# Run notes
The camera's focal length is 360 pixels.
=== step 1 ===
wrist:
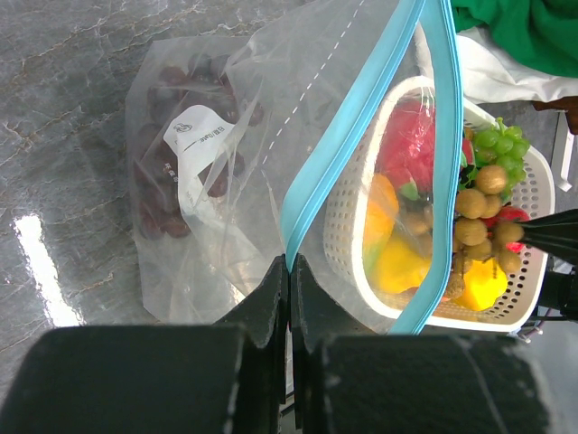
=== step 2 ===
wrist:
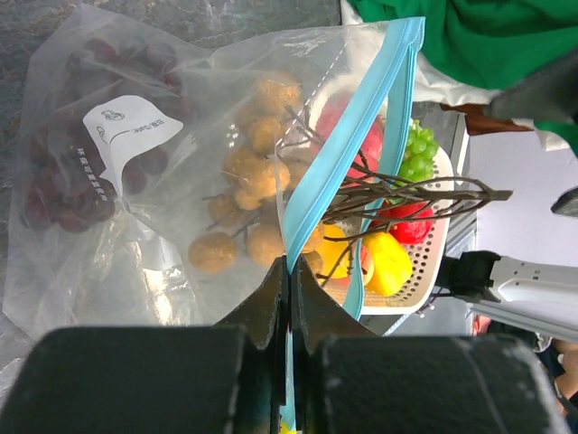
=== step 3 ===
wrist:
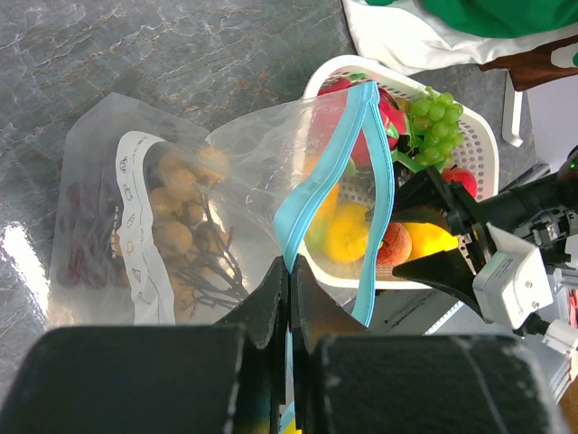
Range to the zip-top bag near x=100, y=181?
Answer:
12.4 inches.
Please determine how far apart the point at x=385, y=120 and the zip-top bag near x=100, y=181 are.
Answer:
11.0 inches.
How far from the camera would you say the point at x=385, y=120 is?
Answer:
14.3 inches.
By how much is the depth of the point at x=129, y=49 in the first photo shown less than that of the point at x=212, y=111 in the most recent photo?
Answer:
3.4 inches.
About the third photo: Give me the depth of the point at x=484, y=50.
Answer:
19.3 inches.
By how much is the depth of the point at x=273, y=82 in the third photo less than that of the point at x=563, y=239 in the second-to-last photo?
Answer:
14.8 inches.
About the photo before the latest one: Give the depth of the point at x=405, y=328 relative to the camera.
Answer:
27.7 inches.
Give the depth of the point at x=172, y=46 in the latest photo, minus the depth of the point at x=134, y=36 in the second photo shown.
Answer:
2.6 inches.
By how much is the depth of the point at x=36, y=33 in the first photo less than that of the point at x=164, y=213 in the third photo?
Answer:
3.1 inches.
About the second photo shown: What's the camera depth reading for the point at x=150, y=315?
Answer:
12.0 inches.
